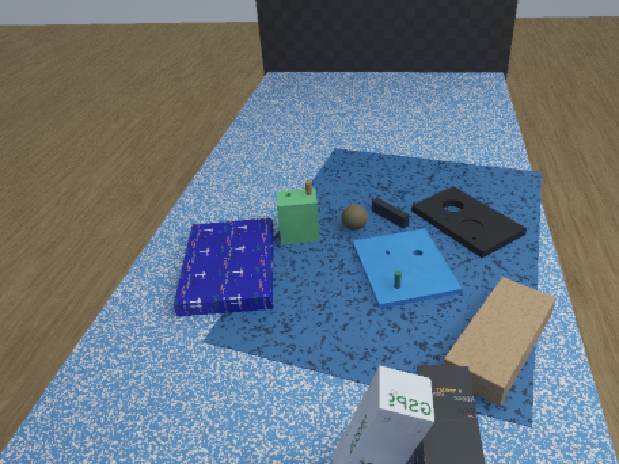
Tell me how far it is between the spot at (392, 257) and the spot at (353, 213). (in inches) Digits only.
3.9
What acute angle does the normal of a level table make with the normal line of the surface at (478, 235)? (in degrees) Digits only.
5
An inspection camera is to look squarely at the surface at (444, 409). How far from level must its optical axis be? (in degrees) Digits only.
90
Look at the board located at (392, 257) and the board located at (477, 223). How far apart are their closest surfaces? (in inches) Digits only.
1.0
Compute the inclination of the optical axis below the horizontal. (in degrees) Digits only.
37
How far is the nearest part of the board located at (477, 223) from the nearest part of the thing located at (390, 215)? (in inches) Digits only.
1.2
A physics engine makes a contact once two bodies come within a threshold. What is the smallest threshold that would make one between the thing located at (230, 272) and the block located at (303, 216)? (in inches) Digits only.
0.5
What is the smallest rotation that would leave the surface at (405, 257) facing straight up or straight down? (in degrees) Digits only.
0
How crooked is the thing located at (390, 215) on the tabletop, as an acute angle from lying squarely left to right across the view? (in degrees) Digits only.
50
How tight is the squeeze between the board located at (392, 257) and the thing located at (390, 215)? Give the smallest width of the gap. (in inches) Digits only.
0.8
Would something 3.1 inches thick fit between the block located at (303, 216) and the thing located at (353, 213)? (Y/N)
N
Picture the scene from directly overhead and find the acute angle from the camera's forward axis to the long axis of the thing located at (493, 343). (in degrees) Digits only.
41
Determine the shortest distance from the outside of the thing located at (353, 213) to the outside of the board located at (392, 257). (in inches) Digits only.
1.0
